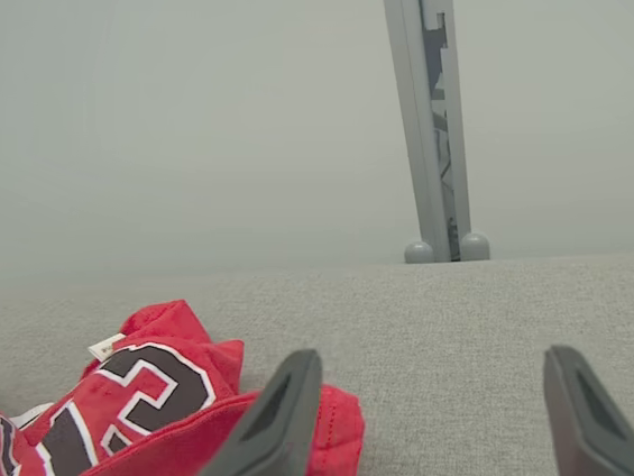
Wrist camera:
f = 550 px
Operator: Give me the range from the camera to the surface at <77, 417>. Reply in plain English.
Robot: Roughly 22.0 cm.
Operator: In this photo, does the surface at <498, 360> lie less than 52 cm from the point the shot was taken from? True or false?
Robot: true
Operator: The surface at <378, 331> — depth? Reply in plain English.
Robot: About 34.5 cm.
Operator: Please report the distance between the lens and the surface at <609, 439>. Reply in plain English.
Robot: The surface at <609, 439> sits about 7.1 cm away.
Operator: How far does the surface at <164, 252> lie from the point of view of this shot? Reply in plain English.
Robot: The surface at <164, 252> sits about 85.0 cm away.
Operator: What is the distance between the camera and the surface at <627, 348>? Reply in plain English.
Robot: 27.5 cm.
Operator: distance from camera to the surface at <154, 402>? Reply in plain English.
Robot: 24.3 cm.
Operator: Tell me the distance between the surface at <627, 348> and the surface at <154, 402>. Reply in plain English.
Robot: The distance is about 23.9 cm.
